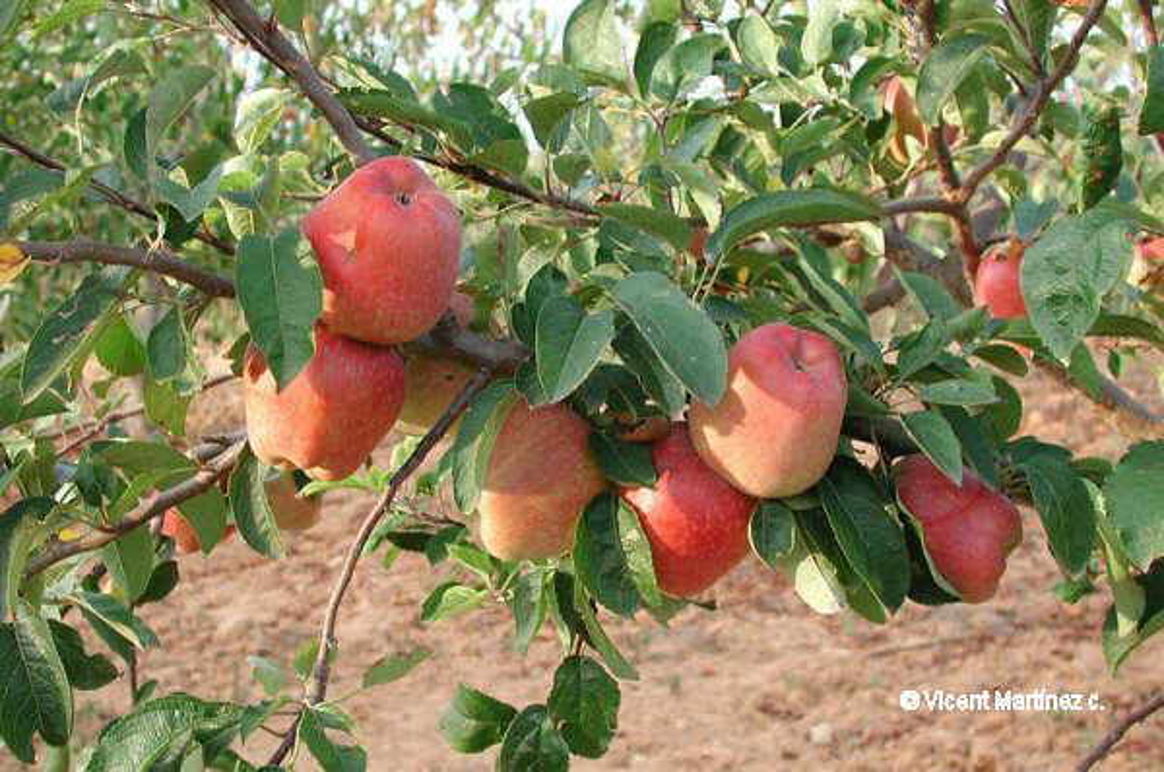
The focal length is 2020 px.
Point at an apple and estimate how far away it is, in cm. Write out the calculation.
Location: (385, 253)
Edges: (383, 342), (388, 158)
Size in the image = sqrt((388 - 383)^2 + (342 - 158)^2) = 184 px
Physical size ≈ 8.1 cm
Depth = focal length * physical size / size in the image = 2020 * 8.1 / 184 = 88.9 cm
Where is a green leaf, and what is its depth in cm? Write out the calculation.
Location: (788, 214)
Edges: (709, 237), (875, 202)
Size in the image = sqrt((875 - 709)^2 + (237 - 202)^2) = 170 px
Physical size ≈ 7.8 cm
Depth = focal length * physical size / size in the image = 2020 * 7.8 / 170 = 92.7 cm
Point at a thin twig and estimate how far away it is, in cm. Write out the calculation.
Location: (142, 513)
Edges: (26, 575), (245, 443)
Size in the image = sqrt((245 - 26)^2 + (575 - 443)^2) = 256 px
Physical size ≈ 12.7 cm
Depth = focal length * physical size / size in the image = 2020 * 12.7 / 256 = 100.2 cm
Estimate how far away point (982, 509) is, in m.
0.975
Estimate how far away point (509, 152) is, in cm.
97.1
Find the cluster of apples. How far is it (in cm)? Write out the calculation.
Location: (551, 443)
Edges: (255, 350), (1011, 547)
Size in the image = sqrt((1011 - 255)^2 + (547 - 350)^2) = 781 px
Physical size ≈ 35.6 cm
Depth = focal length * physical size / size in the image = 2020 * 35.6 / 781 = 92.1 cm
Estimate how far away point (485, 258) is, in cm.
107.0
